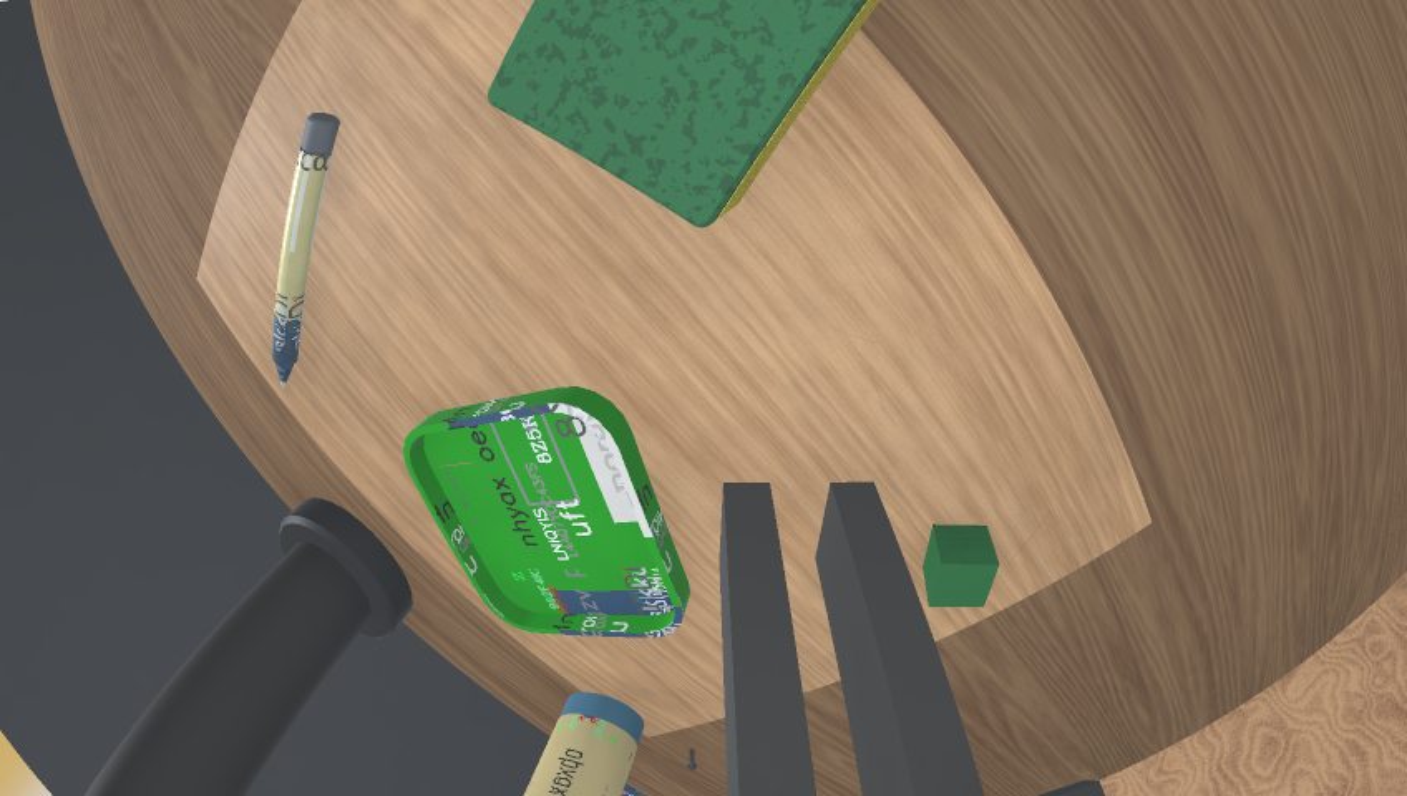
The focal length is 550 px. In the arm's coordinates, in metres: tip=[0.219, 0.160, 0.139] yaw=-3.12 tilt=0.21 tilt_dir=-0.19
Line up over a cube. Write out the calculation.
Cube: at (959, 566)
Going straight down, the gripper lands at: (807, 364)
Gap right in the picture: about 0.057 m
Gap up in the picture: about -0.053 m
Picture right, in the arm's axes = (cos(yaw), sin(yaw)) = (cos(-3.12), sin(-3.12)) = (-1.000, -0.022)
Picture up, in the arm's axes = (-sin(yaw), cos(yaw)) = (0.022, -1.000)
Move = gap right * picture right + gap up * picture up = 0.057 * (-1.000, -0.022) + (-0.053) * (0.022, -1.000) = (-0.058, 0.052) m
Goal = tip + move = (0.219, 0.160) + (-0.058, 0.052) = (0.161, 0.212) m
Length of the move = sqrt((-0.058)^2 + 0.052^2) = 0.078 m
Lined up already (within 0.02 m)? 0.078 >= 0.02, so no
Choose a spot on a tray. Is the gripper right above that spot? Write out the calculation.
Tray: at (551, 513)
Going straight down, the gripper lands at: (807, 364)
Gap right in the picture: about -0.089 m
Gap up in the picture: about -0.069 m
Picture right, in the arm's axes = (cos(yaw), sin(yaw)) = (cos(-3.12), sin(-3.12)) = (-1.000, -0.022)
Picture up, in the arm's axes = (-sin(yaw), cos(yaw)) = (0.022, -1.000)
Move = gap right * picture right + gap up * picture up = -0.089 * (-1.000, -0.022) + (-0.069) * (0.022, -1.000) = (0.087, 0.071) m
Goal = tip + move = (0.219, 0.160) + (0.087, 0.071) = (0.306, 0.231) m
Length of the move = sqrt(0.087^2 + 0.071^2) = 0.112 m
Lined up (within 0.02 m)? 0.112 >= 0.02, so no
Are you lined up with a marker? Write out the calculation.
Marker: at (301, 237)
Going straight down, the gripper lands at: (807, 364)
Gap right in the picture: about -0.185 m
Gap up in the picture: about 0.040 m
Picture right, in the arm's axes = (cos(yaw), sin(yaw)) = (cos(-3.12), sin(-3.12)) = (-1.000, -0.022)
Picture up, in the arm's axes = (-sin(yaw), cos(yaw)) = (0.022, -1.000)
Move = gap right * picture right + gap up * picture up = -0.185 * (-1.000, -0.022) + 0.040 * (0.022, -1.000) = (0.186, -0.036) m
Goal = tip + move = (0.219, 0.160) + (0.186, -0.036) = (0.405, 0.124) m
Length of the move = sqrt(0.186^2 + (-0.036)^2) = 0.189 m
Lined up (within 0.02 m)? 0.189 >= 0.02, so no
